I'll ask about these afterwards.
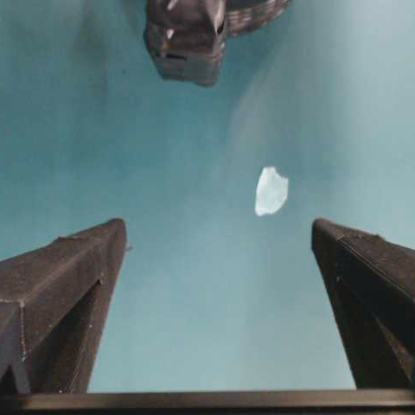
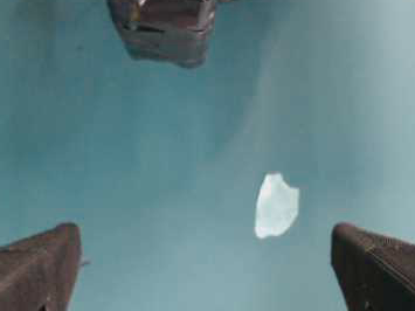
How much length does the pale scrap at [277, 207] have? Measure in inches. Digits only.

0.7

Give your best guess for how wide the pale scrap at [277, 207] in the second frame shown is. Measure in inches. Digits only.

0.5

